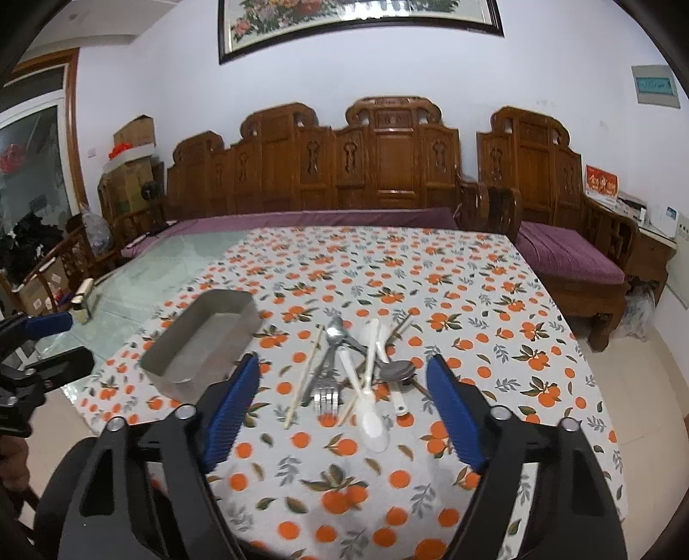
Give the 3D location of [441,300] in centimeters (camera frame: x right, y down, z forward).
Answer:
(18.1, 1.7, 46.3)

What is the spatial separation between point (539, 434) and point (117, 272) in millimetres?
1171

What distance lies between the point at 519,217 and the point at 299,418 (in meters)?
0.879

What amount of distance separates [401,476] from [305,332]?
0.265 meters

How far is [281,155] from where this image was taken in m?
1.426

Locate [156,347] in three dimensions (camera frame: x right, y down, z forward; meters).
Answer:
(-0.290, 0.089, 0.334)

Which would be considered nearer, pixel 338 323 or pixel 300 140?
pixel 338 323

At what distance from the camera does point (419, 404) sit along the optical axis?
0.288 m

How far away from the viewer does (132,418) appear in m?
0.264

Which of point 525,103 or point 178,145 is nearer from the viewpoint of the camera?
point 525,103

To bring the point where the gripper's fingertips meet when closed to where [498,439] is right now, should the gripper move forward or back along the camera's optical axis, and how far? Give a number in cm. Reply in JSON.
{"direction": "back", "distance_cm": 6.9}

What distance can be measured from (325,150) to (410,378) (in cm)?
139.2

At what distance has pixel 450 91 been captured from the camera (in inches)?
41.57

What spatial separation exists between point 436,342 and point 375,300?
0.476 ft

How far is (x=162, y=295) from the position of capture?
0.569 m

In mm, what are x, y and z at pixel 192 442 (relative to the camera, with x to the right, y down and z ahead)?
(-46, 46, 62)

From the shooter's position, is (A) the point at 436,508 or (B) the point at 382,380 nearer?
(A) the point at 436,508

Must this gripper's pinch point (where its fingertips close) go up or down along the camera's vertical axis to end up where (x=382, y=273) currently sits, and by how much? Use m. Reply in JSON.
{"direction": "up", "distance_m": 0.073}

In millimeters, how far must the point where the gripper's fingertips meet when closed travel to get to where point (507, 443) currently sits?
87

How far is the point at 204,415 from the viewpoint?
71mm

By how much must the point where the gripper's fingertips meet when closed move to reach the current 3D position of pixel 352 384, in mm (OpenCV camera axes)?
(11, 80, 184)

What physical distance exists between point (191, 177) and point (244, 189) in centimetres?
53.5

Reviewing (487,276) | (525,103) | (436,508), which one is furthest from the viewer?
(525,103)

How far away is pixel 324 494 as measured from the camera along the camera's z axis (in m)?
0.204

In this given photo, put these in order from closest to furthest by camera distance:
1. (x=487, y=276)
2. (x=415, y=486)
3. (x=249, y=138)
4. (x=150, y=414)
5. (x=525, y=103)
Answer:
(x=415, y=486) < (x=150, y=414) < (x=487, y=276) < (x=525, y=103) < (x=249, y=138)

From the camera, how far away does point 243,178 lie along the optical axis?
1533mm

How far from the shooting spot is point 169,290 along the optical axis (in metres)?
0.587
